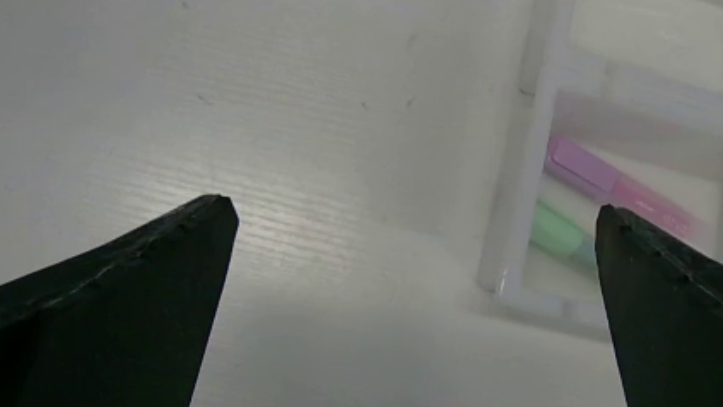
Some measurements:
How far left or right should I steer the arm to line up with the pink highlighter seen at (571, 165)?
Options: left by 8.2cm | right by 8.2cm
right by 8.2cm

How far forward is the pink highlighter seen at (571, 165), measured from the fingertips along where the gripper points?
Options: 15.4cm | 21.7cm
15.4cm

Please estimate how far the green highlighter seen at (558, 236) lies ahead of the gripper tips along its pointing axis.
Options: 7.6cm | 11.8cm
11.8cm

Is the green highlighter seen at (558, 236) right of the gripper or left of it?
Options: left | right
right

